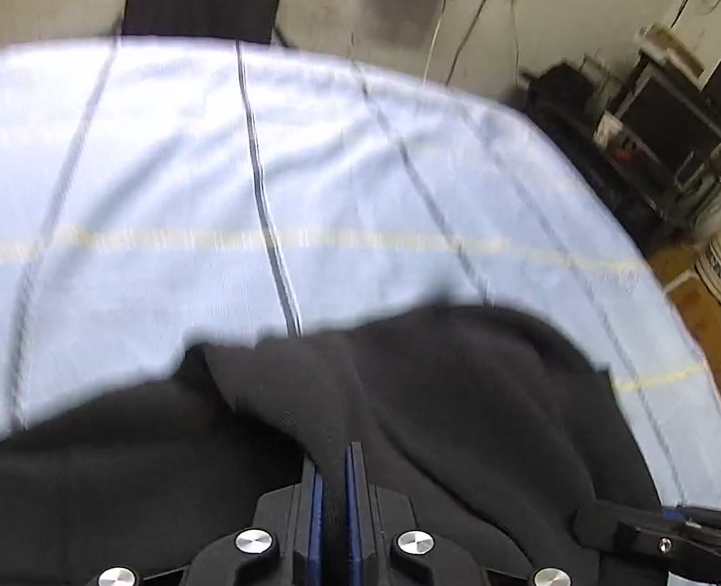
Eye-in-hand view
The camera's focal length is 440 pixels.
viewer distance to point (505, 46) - 132.1cm
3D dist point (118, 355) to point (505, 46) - 157.5cm
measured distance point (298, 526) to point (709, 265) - 155.7cm
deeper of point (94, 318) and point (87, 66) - point (87, 66)
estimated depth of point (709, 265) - 111.0cm
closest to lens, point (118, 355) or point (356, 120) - point (118, 355)
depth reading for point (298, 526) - 8.2cm
